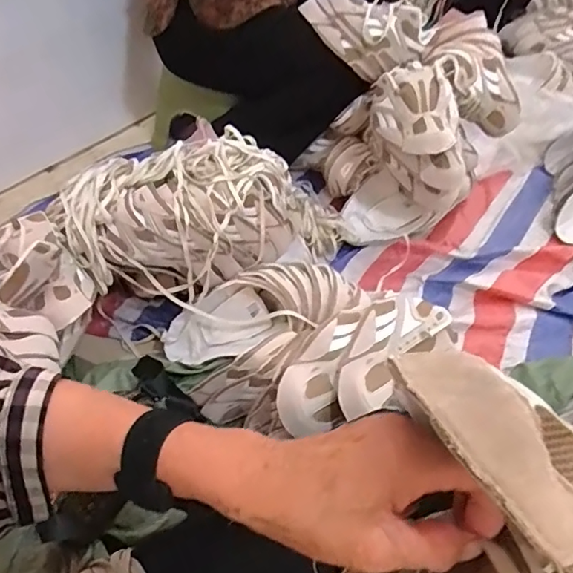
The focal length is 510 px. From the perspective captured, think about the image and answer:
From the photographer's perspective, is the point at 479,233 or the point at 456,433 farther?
the point at 479,233

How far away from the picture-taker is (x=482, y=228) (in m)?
1.284

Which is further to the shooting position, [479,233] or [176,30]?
[479,233]

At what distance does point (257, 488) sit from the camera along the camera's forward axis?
23.5cm

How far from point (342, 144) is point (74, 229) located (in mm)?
697

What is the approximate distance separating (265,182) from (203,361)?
33.6 centimetres

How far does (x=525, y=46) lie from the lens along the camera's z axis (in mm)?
1777

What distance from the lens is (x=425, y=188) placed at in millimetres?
1112

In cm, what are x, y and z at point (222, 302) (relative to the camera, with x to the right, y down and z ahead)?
(-12.0, 3.0, 91.5)

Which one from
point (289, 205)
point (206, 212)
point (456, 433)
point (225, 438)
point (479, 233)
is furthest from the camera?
point (479, 233)

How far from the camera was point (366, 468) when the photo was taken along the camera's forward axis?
22.7 cm

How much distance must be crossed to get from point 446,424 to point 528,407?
32mm

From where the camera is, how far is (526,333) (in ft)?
3.530

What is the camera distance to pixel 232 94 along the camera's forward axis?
4.232 ft

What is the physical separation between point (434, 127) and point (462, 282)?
331mm

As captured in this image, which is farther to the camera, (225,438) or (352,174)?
(352,174)

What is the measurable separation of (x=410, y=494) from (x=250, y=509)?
7.3 centimetres

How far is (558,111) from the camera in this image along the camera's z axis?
4.859 ft

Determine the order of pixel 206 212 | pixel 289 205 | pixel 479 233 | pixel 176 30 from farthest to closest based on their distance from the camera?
pixel 479 233, pixel 176 30, pixel 289 205, pixel 206 212

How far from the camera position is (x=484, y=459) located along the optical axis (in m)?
0.180

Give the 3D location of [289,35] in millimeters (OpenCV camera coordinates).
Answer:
(-1, -548, 1177)

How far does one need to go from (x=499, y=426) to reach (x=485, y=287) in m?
0.991

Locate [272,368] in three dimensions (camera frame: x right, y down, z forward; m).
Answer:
(-0.022, 0.117, 0.714)
